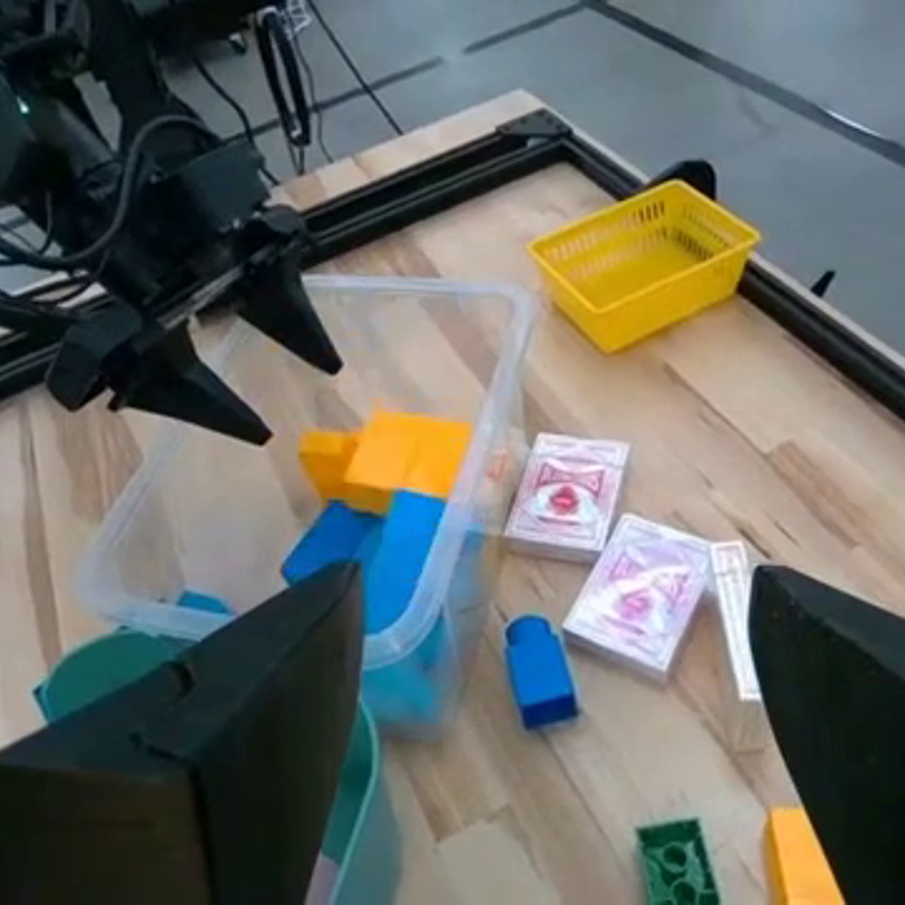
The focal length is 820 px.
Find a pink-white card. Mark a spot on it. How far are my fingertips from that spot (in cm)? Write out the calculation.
Where the fingertips would meet: pixel (563, 594), depth: about 10.9 cm
Pink-white card: pixel (637, 604), depth: about 48.5 cm
Forward = object depth - fingertip depth = 48.5 - 10.9 = 37.6 cm
Right of the fingertips: about 8.0 cm
Down from the fingertips: about 7.0 cm
Total distance = sqrt(forward^2 + right^2 + down^2) = sqrt(37.6^2 + 8.0^2 + 7.0^2) = 39.1 cm
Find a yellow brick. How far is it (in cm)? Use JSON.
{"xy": [798, 866], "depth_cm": 37.3}
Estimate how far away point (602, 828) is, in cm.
42.3
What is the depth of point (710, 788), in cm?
42.7
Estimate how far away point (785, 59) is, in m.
2.67
